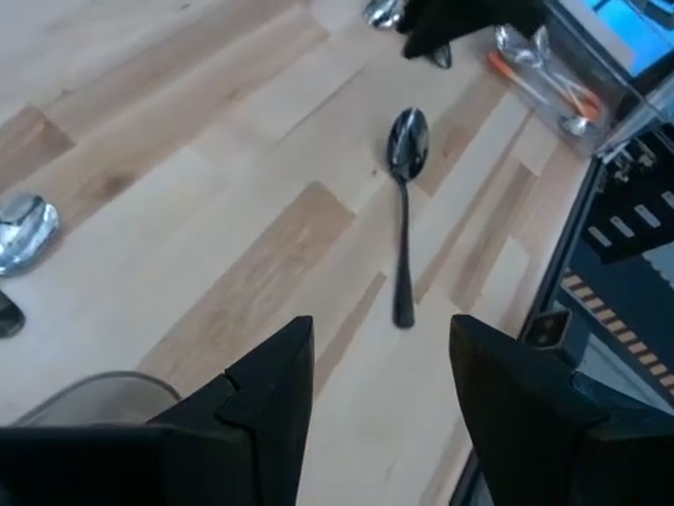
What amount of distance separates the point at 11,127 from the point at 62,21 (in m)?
0.098

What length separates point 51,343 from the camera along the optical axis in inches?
10.42

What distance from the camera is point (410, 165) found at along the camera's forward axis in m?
0.424

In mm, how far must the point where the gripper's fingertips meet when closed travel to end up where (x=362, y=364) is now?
242

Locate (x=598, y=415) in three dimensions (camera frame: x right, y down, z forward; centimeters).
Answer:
(3.5, 2.2, 6.0)

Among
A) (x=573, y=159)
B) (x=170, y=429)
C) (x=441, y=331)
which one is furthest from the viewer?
(x=573, y=159)

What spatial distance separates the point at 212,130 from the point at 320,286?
0.149 meters

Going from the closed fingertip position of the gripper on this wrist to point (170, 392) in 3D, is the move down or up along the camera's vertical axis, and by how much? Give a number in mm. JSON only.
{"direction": "down", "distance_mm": 67}

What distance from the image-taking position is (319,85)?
42.0cm

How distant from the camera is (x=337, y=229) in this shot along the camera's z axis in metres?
0.375

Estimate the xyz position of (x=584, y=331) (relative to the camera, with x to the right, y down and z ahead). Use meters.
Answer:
(0.205, 0.065, 0.372)

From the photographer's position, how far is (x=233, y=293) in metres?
0.321

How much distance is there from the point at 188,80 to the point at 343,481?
1.059 ft

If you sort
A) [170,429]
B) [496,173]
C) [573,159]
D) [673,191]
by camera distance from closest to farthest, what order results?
[170,429] < [496,173] < [573,159] < [673,191]

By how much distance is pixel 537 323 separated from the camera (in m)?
0.398

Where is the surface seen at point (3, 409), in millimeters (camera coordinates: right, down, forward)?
(-181, 85, 245)

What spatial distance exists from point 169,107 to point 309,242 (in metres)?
0.149

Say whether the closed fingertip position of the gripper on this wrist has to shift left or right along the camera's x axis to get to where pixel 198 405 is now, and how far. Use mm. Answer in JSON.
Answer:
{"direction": "left", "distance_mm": 31}

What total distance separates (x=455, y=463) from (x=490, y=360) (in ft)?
1.007

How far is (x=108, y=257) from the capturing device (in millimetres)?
294

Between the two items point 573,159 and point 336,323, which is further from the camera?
point 573,159

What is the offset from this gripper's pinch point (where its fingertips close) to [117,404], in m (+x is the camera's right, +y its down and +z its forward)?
(-0.141, 0.069, 0.159)

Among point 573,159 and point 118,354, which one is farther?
point 573,159

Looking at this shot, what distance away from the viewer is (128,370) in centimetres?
27.6

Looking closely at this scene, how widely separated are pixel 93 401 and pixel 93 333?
4.0 cm

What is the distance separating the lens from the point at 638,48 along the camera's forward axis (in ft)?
1.975

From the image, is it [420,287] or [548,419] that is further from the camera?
[420,287]
